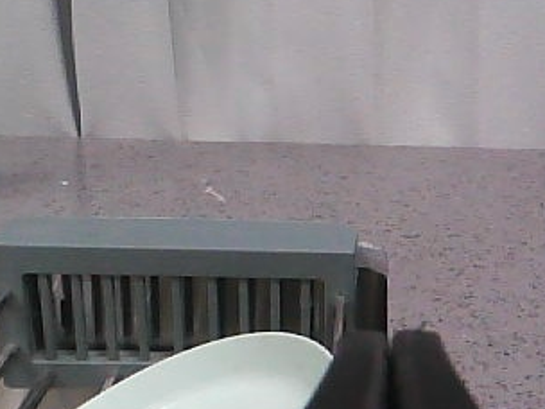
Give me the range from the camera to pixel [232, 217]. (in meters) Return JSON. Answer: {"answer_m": 0.522}
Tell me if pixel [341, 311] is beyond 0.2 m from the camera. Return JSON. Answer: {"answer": true}
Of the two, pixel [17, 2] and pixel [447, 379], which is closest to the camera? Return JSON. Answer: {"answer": "pixel [447, 379]"}
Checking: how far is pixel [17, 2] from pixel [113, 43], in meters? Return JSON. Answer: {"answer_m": 0.067}
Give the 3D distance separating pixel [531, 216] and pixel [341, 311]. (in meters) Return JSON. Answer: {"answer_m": 0.133}
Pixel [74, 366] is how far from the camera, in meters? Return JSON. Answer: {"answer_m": 0.506}
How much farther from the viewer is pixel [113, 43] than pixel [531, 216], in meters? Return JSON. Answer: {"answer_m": 0.120}
